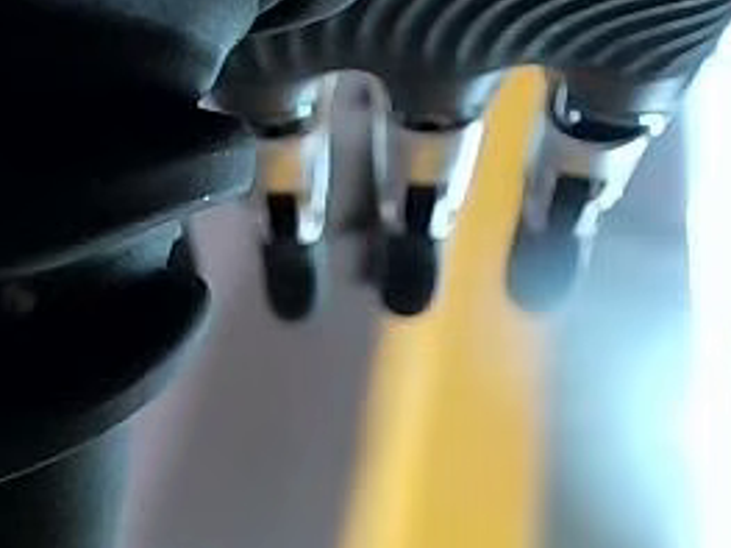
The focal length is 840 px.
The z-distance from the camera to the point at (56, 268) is 59 mm.
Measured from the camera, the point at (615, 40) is 107 mm away.
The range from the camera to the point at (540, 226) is 166 mm.
